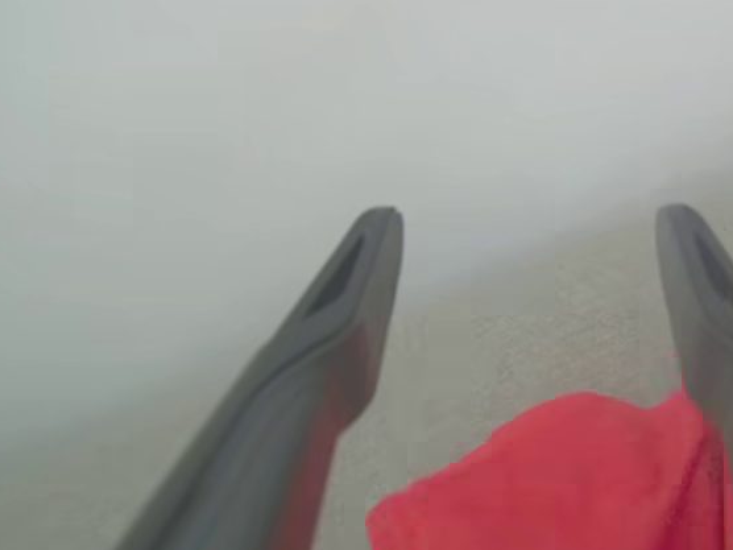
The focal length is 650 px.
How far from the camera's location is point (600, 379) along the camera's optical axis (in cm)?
30.7

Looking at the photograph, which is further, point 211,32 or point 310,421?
point 211,32

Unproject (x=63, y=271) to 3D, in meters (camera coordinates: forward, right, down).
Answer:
(0.504, -0.196, -0.006)

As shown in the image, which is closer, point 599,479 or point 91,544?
point 599,479

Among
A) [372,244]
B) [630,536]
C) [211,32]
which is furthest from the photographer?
[211,32]

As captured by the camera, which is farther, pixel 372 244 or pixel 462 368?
pixel 462 368

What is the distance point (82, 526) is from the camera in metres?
0.344

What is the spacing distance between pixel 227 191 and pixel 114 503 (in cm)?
21.0

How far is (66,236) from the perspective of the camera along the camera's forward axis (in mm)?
490

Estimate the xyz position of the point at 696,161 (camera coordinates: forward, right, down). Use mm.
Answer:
(520, 287, -97)

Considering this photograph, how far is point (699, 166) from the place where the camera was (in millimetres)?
523

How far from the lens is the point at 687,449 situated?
211mm

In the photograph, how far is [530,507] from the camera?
226 mm

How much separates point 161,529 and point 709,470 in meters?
0.192

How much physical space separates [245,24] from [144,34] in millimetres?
58

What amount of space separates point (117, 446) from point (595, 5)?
0.402 m

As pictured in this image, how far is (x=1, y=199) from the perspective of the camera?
471 mm

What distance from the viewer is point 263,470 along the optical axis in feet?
0.242

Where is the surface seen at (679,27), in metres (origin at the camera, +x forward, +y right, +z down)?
(0.449, 0.239, -0.193)

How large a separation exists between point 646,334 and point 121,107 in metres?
0.346

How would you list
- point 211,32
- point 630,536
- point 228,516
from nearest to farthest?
point 228,516 < point 630,536 < point 211,32

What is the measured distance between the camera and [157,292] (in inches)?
20.51

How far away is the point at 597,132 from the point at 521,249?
0.120m
